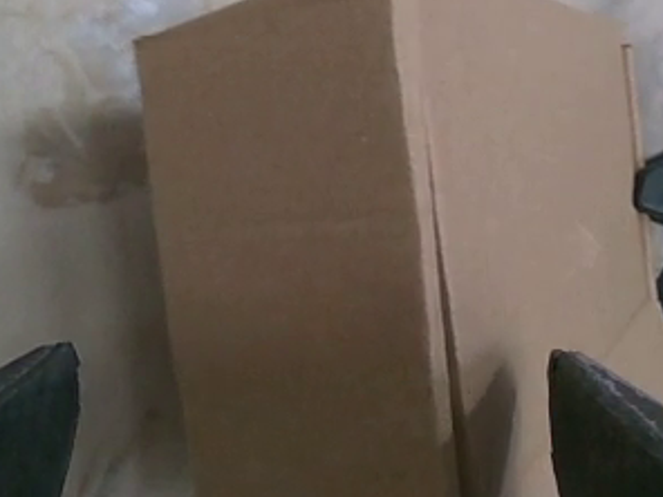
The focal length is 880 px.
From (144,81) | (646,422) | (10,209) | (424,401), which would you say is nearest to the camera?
(646,422)

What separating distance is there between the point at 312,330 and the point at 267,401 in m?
0.016

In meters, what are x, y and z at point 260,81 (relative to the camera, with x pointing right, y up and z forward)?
(-0.011, 0.026, 0.136)

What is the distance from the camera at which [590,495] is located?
0.397 feet

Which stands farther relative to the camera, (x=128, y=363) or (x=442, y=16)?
(x=128, y=363)

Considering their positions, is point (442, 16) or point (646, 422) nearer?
point (646, 422)

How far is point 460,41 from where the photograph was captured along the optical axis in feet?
0.472

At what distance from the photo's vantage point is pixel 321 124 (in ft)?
0.432

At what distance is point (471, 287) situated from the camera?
0.140m

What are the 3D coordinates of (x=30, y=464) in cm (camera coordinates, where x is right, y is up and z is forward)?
(-4.4, -3.1, 12.8)

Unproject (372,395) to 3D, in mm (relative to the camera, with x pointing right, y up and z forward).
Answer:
(6, -22, 133)

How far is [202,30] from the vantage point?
0.141 metres

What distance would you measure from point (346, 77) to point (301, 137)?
12mm

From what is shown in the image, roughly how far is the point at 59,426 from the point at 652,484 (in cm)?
9.1

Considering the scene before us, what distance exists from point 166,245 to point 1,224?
1.68 inches

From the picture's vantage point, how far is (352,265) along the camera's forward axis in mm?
132

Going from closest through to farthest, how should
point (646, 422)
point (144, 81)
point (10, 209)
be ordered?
point (646, 422) < point (144, 81) < point (10, 209)

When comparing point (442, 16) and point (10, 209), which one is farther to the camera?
point (10, 209)

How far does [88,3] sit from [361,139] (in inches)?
3.61

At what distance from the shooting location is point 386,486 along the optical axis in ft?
0.438

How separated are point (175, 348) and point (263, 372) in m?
0.019

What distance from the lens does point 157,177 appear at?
15.1 centimetres

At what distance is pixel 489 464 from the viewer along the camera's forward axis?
5.47 inches
